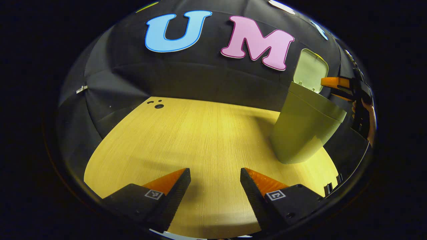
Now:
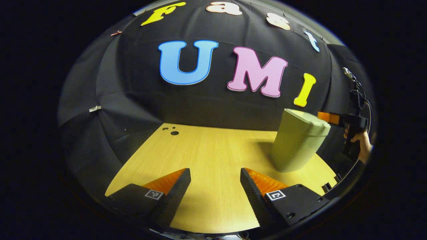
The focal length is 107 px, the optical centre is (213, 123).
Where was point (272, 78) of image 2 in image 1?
[276, 49]
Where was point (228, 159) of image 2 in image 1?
[216, 139]
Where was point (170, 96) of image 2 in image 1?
[155, 67]
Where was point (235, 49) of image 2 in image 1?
[232, 17]
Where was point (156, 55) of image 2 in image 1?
[144, 29]
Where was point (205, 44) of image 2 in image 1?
[197, 14]
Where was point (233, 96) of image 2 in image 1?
[228, 64]
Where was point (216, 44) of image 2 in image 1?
[209, 13]
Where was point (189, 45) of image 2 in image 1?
[179, 16]
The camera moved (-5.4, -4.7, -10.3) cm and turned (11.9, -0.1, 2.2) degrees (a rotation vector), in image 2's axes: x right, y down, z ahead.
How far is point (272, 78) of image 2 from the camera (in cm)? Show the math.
Same point in image 1: (276, 49)
Lens distortion: too large to triangulate
Depth by eye ≈ 52.3 cm
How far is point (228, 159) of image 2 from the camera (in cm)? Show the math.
Same point in image 1: (216, 139)
Lens distortion: too large to triangulate
Depth by eye ≈ 46.9 cm
